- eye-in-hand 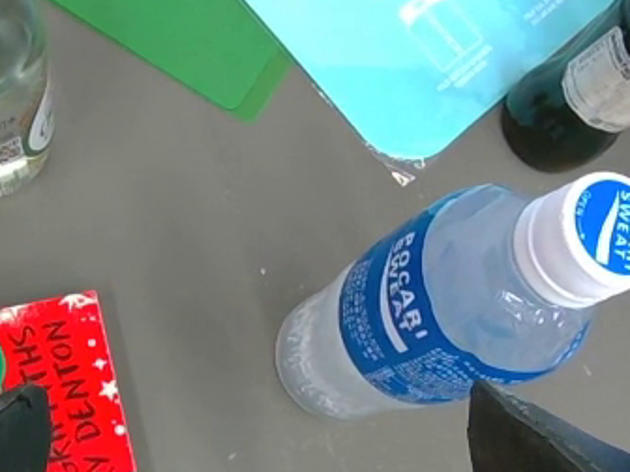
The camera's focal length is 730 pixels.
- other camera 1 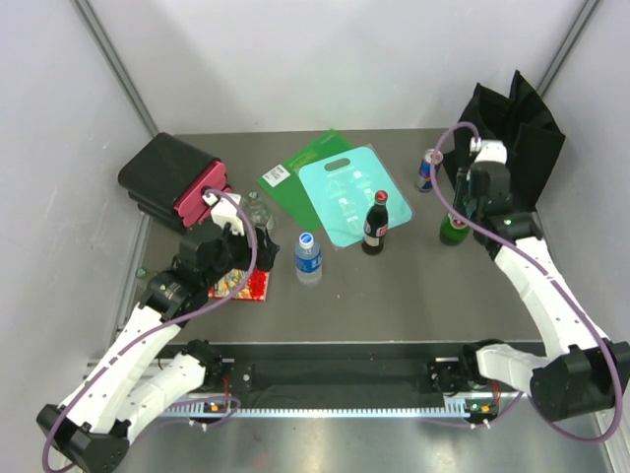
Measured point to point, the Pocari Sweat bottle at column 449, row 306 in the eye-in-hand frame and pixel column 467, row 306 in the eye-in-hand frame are 0.6 centimeters apart.
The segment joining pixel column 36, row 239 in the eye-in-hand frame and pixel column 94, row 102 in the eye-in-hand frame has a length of 7.8 centimeters.
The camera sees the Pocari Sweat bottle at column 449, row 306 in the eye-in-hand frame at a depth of 21.2 centimeters.
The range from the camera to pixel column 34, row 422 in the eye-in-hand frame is 13.4 centimeters.
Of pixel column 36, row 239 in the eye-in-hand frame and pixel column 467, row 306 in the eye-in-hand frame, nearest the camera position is pixel column 467, row 306 in the eye-in-hand frame.
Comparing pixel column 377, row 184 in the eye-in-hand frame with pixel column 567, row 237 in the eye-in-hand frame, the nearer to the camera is pixel column 567, row 237 in the eye-in-hand frame.
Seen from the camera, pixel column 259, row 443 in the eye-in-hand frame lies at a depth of 34.5 centimeters.
